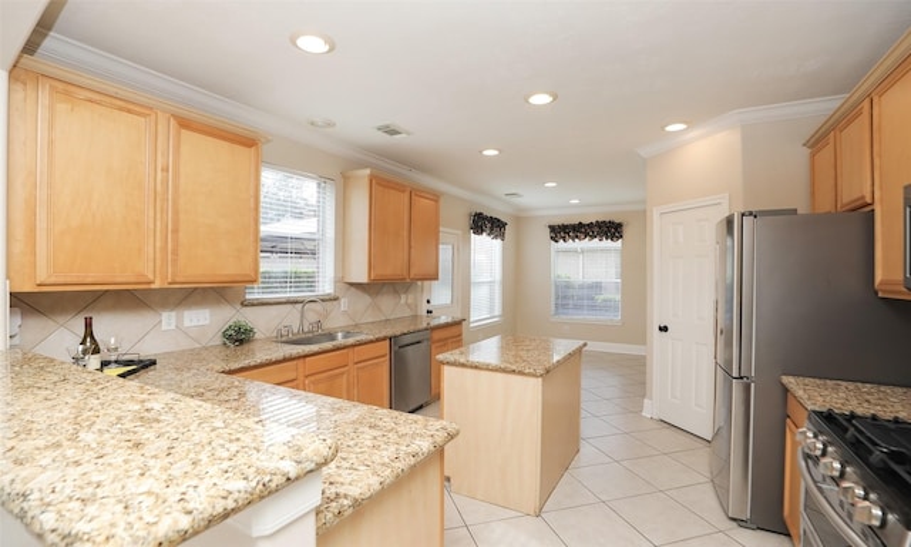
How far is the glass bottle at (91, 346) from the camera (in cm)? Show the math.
Edge pixels: (84, 317), (97, 370)
Actual size ≈ 27.6 cm
Apparent size = √((97 - 84)² + (370 - 317)²) = 55 px
Focal length ≈ 420 px
Depth = focal length × actual size / apparent size = 420 × 27.6 / 55 = 210.8 cm
